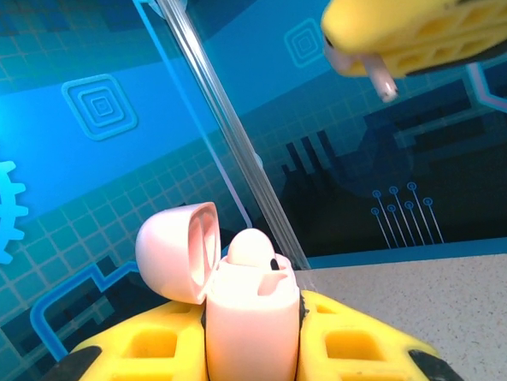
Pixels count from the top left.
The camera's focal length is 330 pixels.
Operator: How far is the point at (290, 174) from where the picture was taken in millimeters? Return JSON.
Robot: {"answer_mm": 816}
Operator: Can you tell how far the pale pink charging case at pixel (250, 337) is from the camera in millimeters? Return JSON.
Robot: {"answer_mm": 63}
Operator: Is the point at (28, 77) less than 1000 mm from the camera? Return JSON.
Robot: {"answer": true}
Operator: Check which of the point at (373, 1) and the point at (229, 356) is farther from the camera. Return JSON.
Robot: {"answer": "point at (373, 1)"}
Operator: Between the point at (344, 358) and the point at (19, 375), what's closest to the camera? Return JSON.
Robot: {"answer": "point at (344, 358)"}
